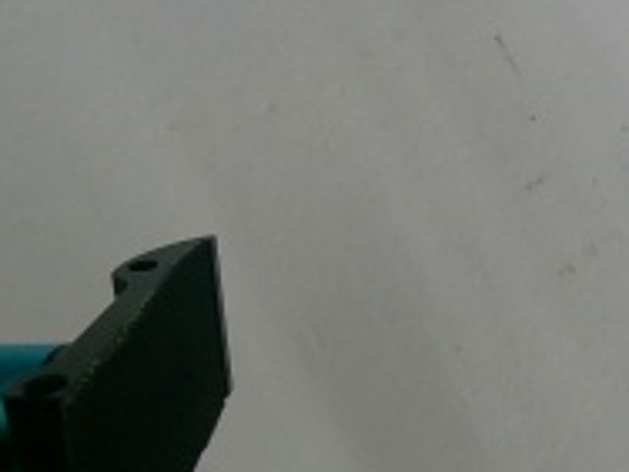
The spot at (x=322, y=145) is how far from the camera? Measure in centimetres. 21.2 centimetres.
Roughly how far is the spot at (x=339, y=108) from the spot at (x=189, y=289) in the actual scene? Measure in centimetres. 13.1 centimetres.
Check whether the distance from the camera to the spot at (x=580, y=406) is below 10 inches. Yes.
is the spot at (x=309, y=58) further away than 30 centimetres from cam No.
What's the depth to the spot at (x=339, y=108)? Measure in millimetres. 213 millimetres.
